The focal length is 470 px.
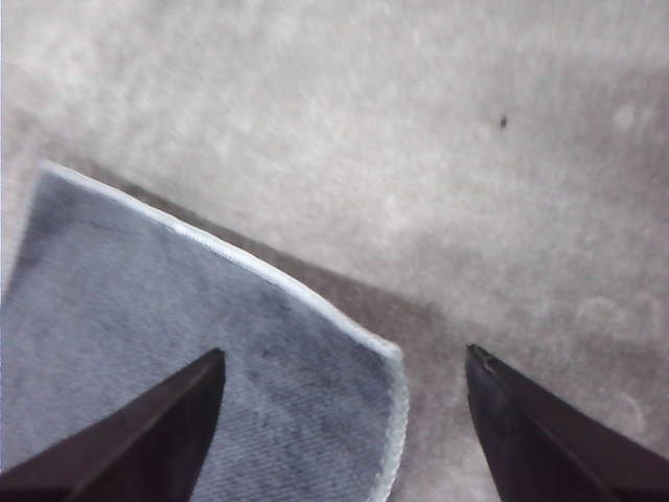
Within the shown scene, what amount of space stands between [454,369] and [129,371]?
0.14 metres

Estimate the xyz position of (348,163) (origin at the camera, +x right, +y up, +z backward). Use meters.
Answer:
(0.002, 0.035, -0.194)

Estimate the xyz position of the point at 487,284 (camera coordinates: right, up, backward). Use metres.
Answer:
(0.048, -0.012, -0.157)

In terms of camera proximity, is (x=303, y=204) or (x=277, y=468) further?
(x=303, y=204)

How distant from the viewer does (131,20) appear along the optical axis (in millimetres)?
291

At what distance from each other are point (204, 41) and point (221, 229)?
4.48 inches

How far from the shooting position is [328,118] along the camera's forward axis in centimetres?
20.6

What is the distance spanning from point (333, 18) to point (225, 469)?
199 millimetres

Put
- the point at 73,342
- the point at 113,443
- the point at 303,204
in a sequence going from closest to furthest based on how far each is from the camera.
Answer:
the point at 113,443 < the point at 303,204 < the point at 73,342

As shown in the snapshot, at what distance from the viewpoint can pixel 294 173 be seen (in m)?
0.20

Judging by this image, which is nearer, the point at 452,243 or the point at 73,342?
the point at 452,243

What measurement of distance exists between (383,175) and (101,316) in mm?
149

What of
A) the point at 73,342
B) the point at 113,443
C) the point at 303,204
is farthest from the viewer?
the point at 73,342

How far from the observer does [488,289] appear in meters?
0.16

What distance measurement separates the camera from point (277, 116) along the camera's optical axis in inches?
8.58

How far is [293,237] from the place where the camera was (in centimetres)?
19.4

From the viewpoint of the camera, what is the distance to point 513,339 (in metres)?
0.15

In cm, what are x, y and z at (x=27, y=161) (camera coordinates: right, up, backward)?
(-19.5, 5.4, -29.3)

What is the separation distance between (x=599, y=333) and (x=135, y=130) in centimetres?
24.0

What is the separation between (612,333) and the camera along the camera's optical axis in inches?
5.45

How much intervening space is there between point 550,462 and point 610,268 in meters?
0.08

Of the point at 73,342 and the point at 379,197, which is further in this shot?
the point at 73,342

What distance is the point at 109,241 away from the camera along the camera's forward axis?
0.24m
